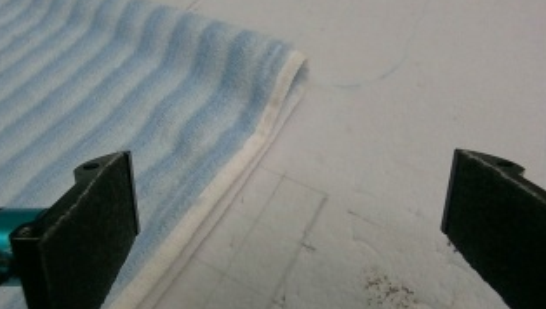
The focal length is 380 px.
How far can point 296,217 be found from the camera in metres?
0.150

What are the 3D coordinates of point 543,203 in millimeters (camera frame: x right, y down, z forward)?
(48, 9, 70)

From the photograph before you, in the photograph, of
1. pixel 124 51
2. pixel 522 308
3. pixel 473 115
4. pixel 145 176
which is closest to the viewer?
pixel 522 308

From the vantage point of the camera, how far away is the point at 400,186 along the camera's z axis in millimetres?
159

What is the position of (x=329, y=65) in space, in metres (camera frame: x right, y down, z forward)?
(0.030, -0.048, 0.204)

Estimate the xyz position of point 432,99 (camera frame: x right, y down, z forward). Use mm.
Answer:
(77, -27, 188)

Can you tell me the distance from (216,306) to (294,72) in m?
0.107

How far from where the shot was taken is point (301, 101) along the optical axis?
188 millimetres

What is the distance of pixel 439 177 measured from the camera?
161mm

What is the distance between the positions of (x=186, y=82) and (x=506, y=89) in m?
0.160

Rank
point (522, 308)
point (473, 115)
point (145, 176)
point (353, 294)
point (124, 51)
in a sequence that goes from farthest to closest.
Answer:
point (124, 51) > point (473, 115) > point (145, 176) > point (353, 294) > point (522, 308)

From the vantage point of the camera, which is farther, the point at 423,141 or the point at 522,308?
the point at 423,141

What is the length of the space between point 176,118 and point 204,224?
0.059 metres

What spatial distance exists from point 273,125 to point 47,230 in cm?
12.6

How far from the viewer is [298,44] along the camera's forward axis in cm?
21.5

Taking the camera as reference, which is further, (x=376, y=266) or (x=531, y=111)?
(x=531, y=111)

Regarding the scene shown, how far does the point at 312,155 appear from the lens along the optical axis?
16.9cm

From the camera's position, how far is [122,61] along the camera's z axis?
0.683ft

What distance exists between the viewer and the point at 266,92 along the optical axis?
18.2cm

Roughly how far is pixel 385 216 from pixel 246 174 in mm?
59

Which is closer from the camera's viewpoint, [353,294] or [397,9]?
[353,294]

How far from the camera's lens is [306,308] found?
0.130 meters

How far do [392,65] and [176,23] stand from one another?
116mm
